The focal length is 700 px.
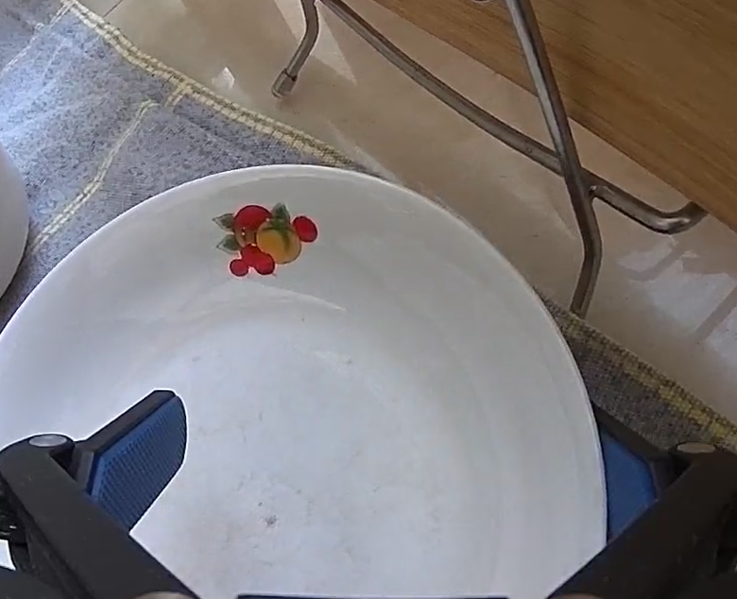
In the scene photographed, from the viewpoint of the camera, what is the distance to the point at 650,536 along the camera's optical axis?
73mm

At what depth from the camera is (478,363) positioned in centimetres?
14.9

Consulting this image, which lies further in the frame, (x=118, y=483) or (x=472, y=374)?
(x=472, y=374)

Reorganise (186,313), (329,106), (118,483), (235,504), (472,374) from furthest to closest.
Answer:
(329,106), (186,313), (235,504), (472,374), (118,483)

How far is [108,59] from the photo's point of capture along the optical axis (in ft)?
0.990

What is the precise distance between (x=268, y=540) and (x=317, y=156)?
12.7cm

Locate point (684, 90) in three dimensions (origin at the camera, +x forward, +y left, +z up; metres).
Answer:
(0.114, -0.057, 0.037)

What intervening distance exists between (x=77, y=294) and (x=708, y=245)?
0.177m

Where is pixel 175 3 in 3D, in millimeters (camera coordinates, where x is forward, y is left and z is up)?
(311, 94, 142)

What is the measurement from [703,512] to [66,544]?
7.5 centimetres

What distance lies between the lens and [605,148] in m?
0.196

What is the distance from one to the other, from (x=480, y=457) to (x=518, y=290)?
36 millimetres

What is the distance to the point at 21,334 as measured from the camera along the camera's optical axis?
188 mm

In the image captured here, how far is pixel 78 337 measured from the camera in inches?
7.61

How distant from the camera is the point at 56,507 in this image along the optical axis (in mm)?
78

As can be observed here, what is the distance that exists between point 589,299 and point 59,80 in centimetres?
26.8

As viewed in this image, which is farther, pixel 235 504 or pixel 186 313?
pixel 186 313

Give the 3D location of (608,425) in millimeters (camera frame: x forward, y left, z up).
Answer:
(122, -43, -23)

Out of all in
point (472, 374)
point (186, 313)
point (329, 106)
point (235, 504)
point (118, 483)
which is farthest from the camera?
point (329, 106)

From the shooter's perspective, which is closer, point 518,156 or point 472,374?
point 472,374

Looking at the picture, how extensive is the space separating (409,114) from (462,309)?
0.097 m

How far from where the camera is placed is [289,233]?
0.595 feet

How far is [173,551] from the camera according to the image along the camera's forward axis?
16.9cm
